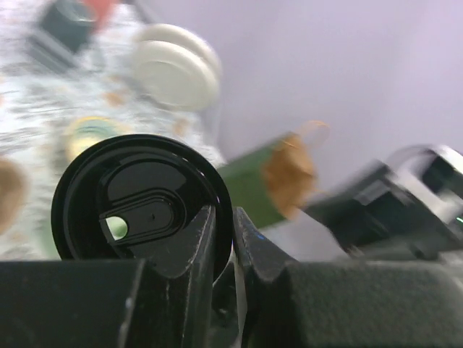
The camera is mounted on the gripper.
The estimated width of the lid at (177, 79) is 7.4 in.
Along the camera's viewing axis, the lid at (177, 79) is 24.1 in out.
